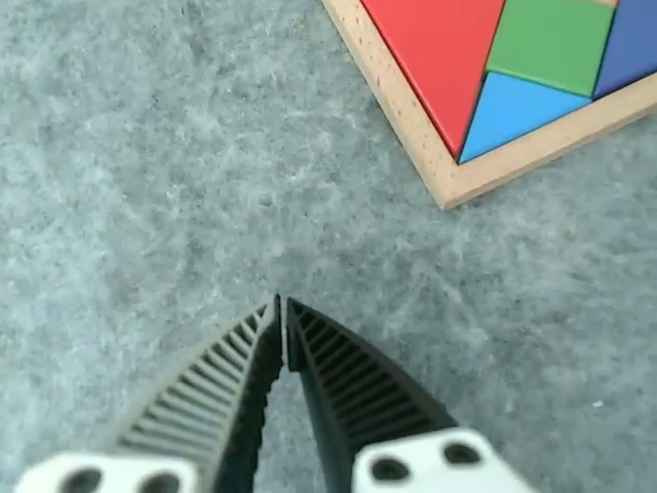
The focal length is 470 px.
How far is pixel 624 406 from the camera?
0.433 feet

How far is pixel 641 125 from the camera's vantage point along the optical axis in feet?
0.472

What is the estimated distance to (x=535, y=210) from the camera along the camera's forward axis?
0.140 m

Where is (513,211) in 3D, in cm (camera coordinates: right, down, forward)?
(5.9, -0.9, 14.1)

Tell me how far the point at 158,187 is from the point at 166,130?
0.061 feet

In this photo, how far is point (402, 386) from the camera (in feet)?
0.300

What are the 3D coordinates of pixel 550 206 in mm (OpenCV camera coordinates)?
(70, -10, 141)

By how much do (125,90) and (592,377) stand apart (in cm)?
16.6

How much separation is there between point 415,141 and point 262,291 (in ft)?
0.210

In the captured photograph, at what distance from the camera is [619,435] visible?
0.430ft

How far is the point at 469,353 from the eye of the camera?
0.135 m

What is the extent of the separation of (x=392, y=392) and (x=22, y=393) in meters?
0.114

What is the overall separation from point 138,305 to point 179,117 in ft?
0.197

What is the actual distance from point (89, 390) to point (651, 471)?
0.532 feet

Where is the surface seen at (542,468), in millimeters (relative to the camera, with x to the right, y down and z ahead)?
(62, 63, 130)

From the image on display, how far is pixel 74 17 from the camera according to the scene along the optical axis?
0.520ft

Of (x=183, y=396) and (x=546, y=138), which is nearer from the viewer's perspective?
(x=183, y=396)

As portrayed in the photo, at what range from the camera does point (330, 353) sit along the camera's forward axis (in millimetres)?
103

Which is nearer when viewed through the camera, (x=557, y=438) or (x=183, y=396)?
(x=183, y=396)

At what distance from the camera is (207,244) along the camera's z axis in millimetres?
141
